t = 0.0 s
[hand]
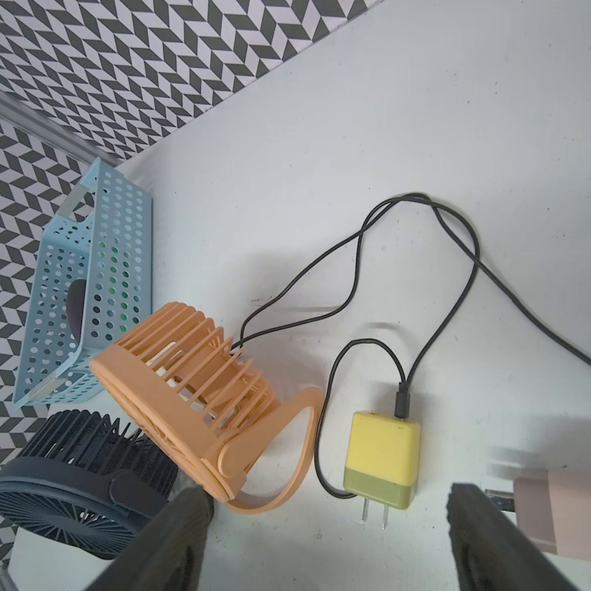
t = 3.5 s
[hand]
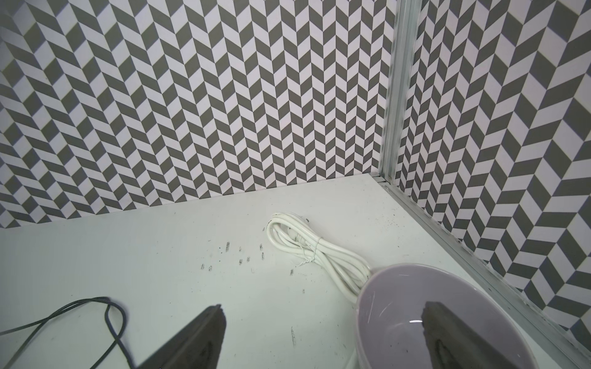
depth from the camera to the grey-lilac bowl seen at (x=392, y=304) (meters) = 0.192
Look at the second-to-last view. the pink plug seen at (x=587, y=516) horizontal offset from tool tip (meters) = 0.113 right
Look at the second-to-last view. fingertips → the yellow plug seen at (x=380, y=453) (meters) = 0.106
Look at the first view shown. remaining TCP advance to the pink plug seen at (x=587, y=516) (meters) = 0.025
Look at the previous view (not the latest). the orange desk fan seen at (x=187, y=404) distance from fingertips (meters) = 0.112
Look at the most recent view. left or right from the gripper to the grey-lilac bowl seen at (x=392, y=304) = right
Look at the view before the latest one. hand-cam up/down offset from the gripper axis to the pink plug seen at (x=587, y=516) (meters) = 0.045 down
